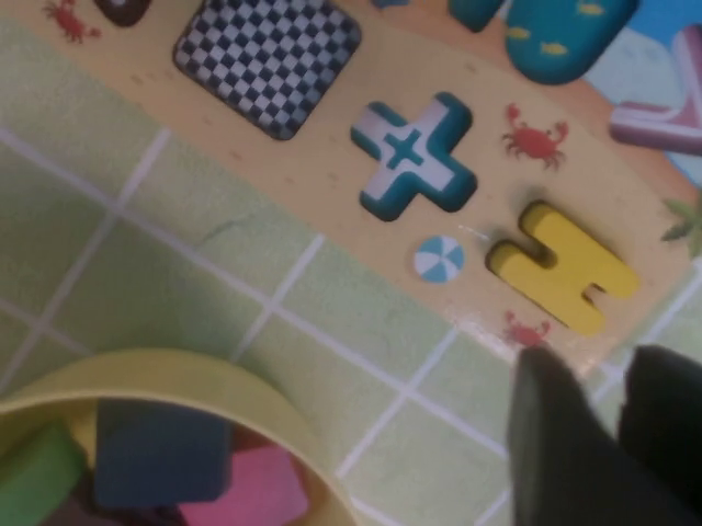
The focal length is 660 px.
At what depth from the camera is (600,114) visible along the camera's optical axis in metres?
0.174

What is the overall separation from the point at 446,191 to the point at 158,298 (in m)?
0.085

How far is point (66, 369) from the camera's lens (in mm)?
165

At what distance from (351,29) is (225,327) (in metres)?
0.088

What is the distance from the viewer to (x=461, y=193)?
17.9 cm

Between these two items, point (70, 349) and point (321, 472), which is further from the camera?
point (70, 349)

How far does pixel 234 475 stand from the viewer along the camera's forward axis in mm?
185

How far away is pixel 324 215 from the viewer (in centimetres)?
17.8

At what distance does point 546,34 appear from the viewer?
168 mm

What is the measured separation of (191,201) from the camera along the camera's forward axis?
0.178m

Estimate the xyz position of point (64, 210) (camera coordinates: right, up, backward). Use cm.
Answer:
(-7.4, 1.6, -17.7)

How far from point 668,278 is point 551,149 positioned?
0.174 ft

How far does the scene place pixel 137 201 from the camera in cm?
17.7

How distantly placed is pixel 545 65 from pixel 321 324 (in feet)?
0.301

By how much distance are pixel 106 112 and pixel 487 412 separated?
138mm

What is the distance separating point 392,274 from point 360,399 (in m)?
0.041

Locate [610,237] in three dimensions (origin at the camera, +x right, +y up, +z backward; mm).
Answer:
(74, 9, -184)

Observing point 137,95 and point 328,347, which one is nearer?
point 137,95

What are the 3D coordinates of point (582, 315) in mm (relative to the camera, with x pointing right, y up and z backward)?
(66, -12, -183)

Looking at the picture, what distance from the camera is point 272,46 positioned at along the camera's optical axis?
16.5 cm
